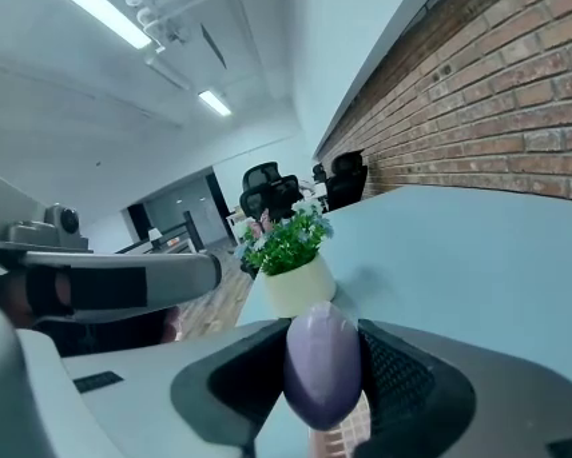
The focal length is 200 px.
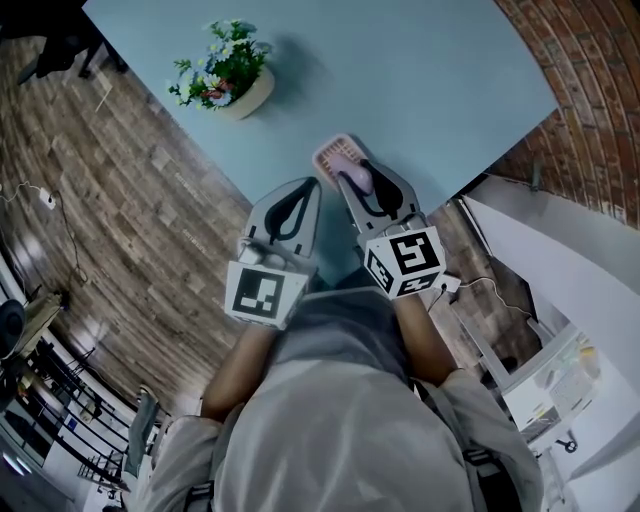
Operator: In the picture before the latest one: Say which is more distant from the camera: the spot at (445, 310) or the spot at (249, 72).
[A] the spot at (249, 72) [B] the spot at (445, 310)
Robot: A
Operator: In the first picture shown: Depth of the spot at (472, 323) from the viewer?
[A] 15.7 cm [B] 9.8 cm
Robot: A
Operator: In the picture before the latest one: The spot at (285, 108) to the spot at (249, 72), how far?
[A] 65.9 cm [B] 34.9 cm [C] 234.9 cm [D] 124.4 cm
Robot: D
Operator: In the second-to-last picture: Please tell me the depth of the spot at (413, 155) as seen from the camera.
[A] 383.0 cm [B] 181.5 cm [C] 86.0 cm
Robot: C
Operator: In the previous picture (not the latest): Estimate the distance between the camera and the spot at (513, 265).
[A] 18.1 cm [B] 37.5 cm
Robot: A
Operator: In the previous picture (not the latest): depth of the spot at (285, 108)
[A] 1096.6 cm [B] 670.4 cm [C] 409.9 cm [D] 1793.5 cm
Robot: C
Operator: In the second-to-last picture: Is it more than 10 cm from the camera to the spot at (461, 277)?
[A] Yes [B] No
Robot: A
